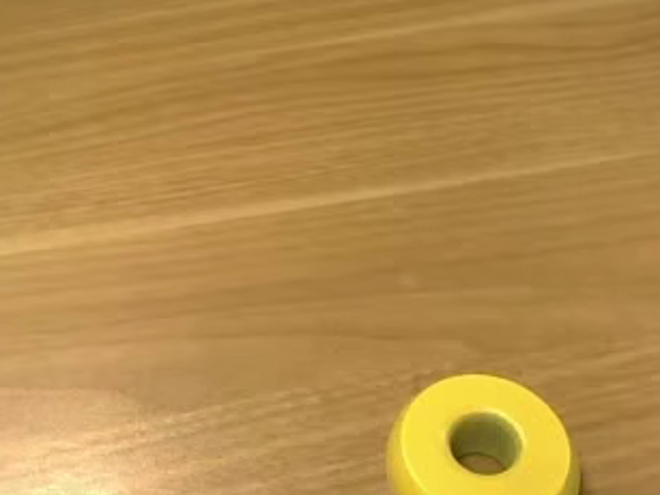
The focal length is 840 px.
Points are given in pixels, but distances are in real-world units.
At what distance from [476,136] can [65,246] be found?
16.4cm

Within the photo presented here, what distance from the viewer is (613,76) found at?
364 mm

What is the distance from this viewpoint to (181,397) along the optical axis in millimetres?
253

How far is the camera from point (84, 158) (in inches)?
13.21

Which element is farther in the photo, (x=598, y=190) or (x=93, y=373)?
(x=598, y=190)

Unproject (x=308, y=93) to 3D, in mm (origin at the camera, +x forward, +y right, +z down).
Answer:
(362, -10, -67)

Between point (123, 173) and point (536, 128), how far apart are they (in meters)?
0.17

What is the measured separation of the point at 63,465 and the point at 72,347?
43 mm

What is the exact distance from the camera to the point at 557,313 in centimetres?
27.4

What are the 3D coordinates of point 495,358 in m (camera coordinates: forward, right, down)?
(0.262, 0.050, 0.033)

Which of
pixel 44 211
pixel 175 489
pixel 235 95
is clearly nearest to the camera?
pixel 175 489

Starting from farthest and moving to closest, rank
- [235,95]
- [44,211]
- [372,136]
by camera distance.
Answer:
[235,95] → [372,136] → [44,211]

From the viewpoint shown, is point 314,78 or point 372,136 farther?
point 314,78

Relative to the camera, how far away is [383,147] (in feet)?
1.10

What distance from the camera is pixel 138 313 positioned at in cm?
27.7

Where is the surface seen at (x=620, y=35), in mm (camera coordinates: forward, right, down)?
(387, 131, -96)

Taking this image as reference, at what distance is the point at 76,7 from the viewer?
42.3 cm

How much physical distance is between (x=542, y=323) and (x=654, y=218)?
6.7 cm

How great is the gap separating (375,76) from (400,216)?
90 millimetres

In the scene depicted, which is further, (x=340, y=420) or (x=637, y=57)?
(x=637, y=57)

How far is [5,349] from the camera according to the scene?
26.6 centimetres

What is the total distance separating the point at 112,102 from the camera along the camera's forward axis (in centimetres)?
36.2

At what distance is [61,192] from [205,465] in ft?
0.45
